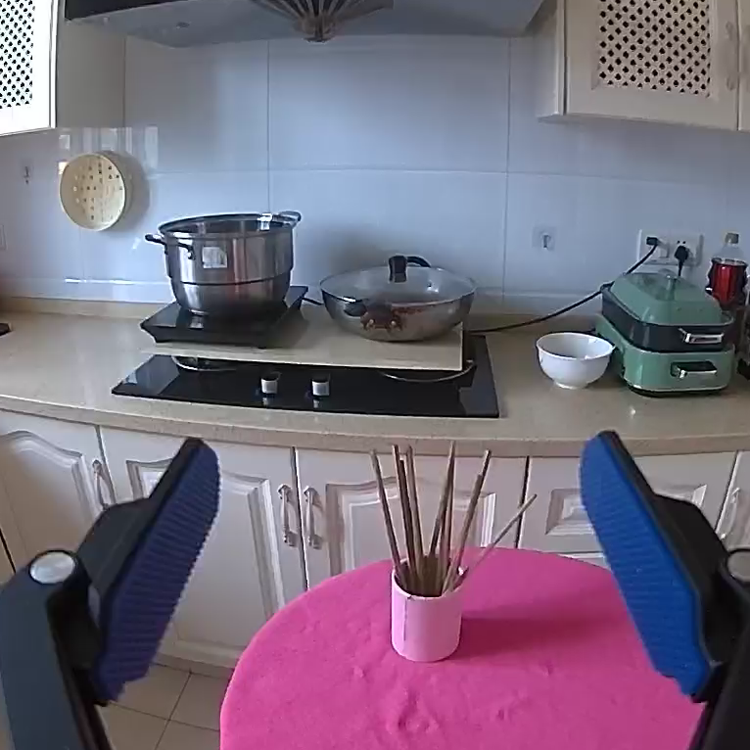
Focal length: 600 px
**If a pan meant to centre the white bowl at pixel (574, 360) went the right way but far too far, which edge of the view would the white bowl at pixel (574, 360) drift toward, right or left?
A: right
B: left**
B

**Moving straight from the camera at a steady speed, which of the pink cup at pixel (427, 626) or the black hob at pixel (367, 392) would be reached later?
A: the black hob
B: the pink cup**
A

